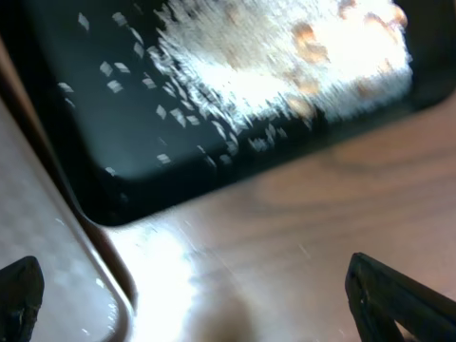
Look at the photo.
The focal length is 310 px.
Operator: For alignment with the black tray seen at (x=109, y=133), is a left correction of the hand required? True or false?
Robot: true
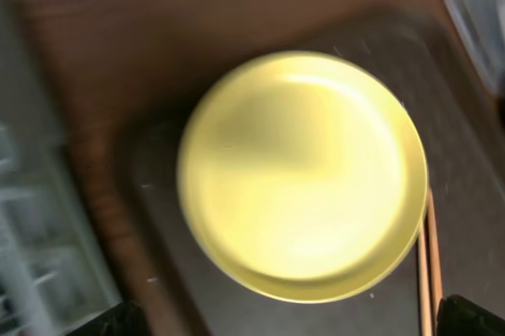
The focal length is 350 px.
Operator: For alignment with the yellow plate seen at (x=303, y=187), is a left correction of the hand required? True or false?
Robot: false
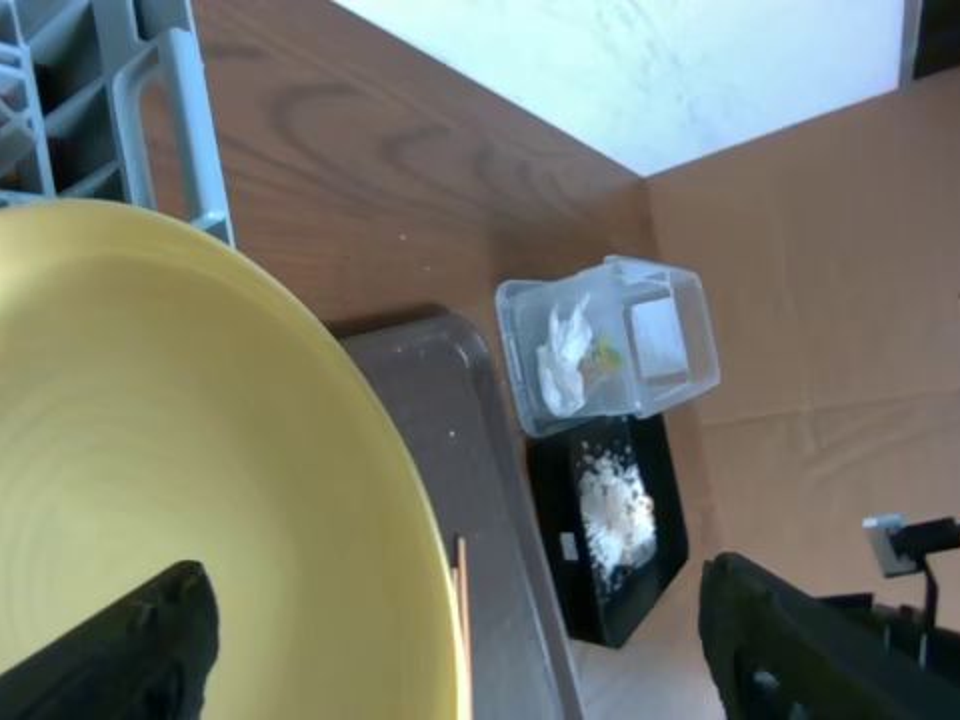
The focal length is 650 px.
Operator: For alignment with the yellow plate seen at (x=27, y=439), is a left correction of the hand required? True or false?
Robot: true
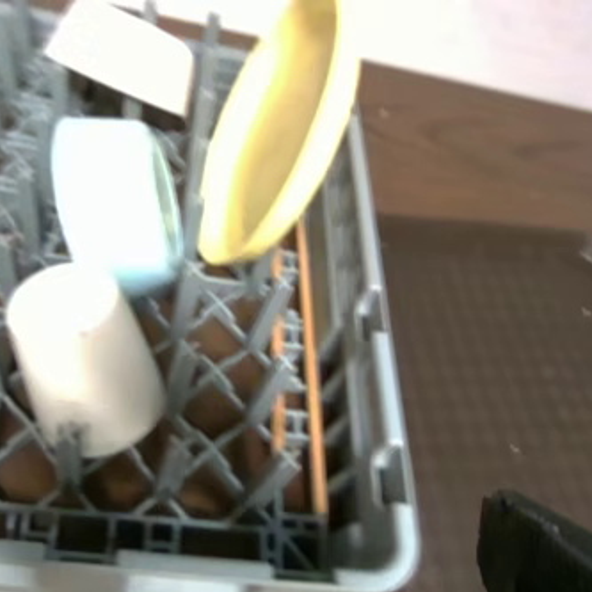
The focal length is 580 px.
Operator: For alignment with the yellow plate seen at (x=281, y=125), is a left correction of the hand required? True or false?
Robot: false
